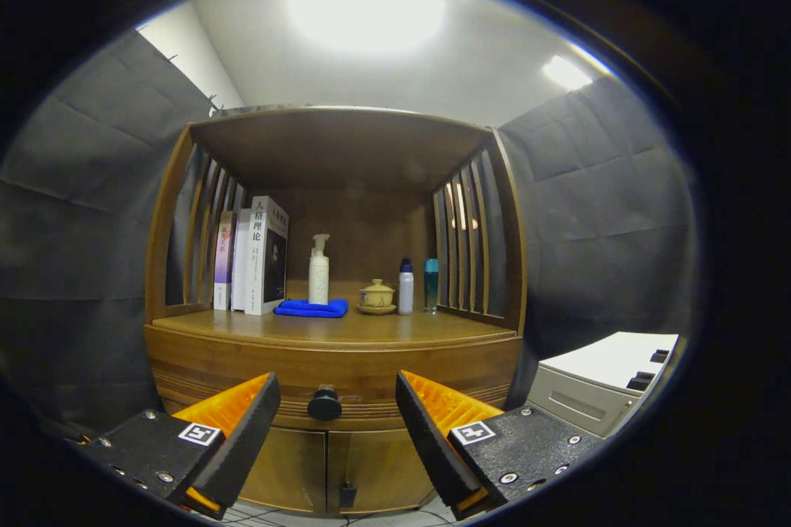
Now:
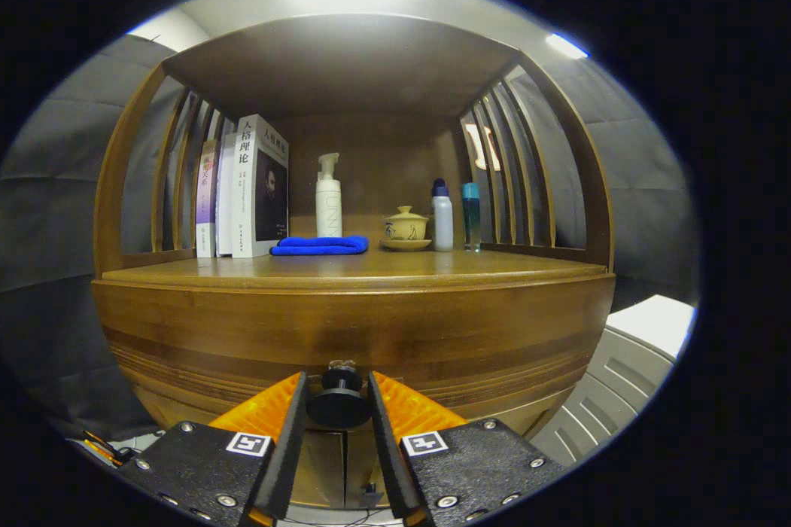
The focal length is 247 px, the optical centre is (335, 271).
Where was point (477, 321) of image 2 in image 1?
[406, 368]
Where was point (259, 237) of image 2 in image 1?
[265, 299]
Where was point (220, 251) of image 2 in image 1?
[233, 306]
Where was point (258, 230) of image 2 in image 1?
[265, 294]
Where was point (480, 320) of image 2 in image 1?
[408, 368]
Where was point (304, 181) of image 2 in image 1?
[299, 247]
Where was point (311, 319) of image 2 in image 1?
[311, 365]
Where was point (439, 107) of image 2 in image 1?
[417, 184]
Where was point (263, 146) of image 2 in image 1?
[271, 225]
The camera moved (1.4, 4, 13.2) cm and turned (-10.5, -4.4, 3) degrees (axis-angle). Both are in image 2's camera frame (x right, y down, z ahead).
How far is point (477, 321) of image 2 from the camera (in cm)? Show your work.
In image 1: (406, 368)
Lens distortion: too large to triangulate
Depth ≈ 14.9 cm
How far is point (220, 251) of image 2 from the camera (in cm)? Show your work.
In image 1: (233, 306)
Lens distortion: too large to triangulate
Depth ≈ 35.8 cm
